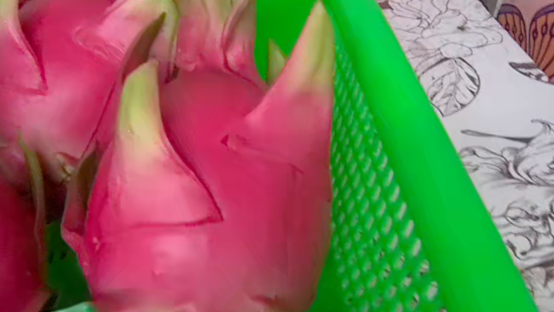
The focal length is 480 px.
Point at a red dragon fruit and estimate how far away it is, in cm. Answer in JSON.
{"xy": [200, 229], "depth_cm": 15.9}
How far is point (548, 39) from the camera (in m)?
0.396
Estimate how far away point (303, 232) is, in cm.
17.6
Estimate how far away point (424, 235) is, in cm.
15.2
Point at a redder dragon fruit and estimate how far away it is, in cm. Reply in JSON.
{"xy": [68, 37], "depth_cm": 22.1}
